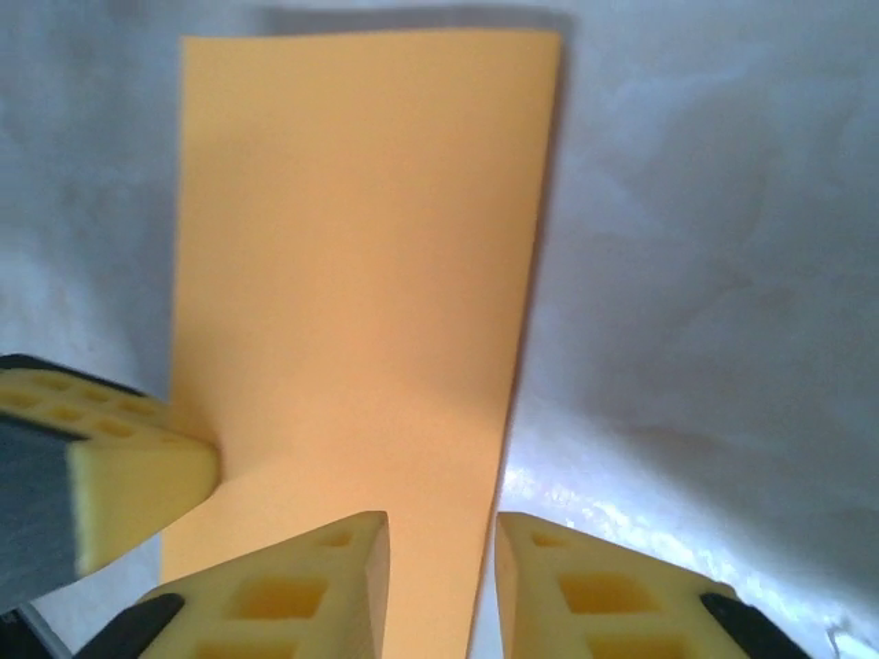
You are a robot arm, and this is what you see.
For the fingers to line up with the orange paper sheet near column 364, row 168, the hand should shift 1.8 cm to the left.
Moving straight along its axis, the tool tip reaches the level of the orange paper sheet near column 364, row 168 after 6.4 cm.
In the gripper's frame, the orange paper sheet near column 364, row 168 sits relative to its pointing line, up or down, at 5.2 cm up.
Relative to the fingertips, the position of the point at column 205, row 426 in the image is higher.
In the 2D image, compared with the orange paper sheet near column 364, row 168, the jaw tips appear lower.
